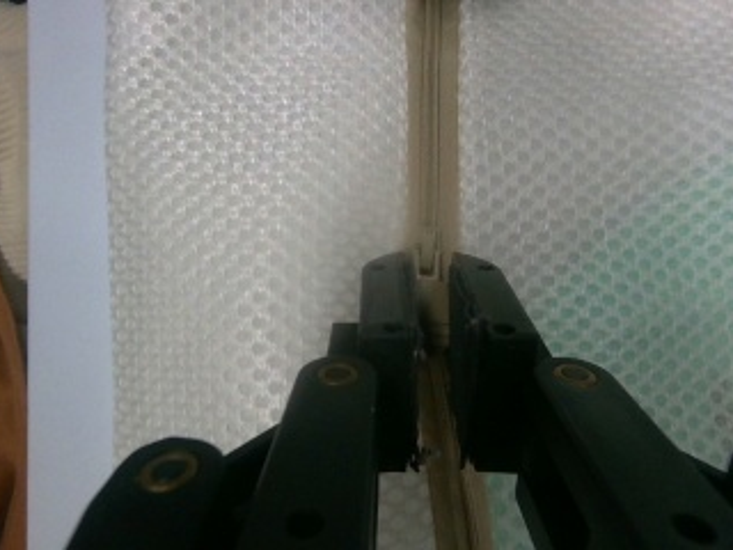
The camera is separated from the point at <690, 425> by 10.4cm.
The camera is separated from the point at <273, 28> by 11.8cm.
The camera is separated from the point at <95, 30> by 12.7cm.
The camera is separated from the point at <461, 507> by 9.1cm.
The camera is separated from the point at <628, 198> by 12.0cm.
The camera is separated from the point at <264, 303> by 11.8cm.
